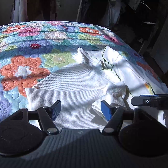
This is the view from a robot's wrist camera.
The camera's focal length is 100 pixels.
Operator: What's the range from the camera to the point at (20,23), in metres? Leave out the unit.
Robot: 0.545
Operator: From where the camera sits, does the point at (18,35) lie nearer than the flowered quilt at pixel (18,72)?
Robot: No
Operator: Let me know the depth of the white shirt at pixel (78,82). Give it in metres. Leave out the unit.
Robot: 0.279
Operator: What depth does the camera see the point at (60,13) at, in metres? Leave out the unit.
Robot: 0.895
